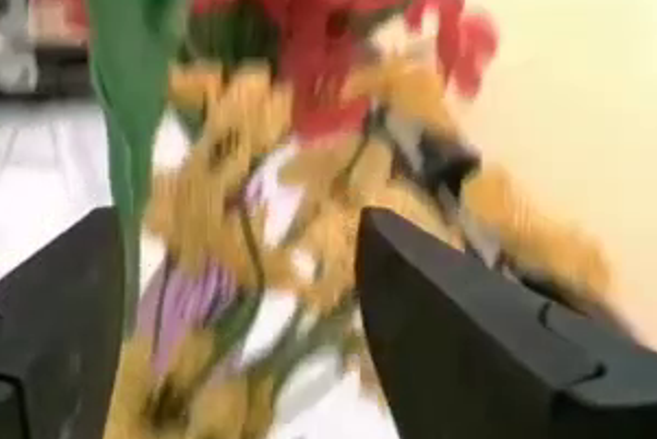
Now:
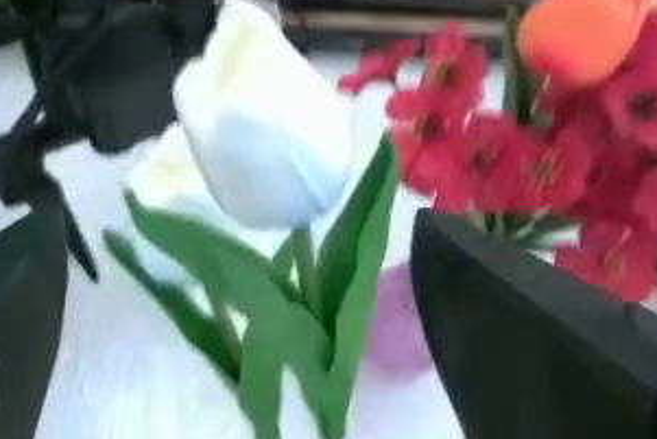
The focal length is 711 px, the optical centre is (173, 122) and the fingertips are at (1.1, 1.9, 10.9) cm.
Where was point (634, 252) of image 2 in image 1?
[335, 70]
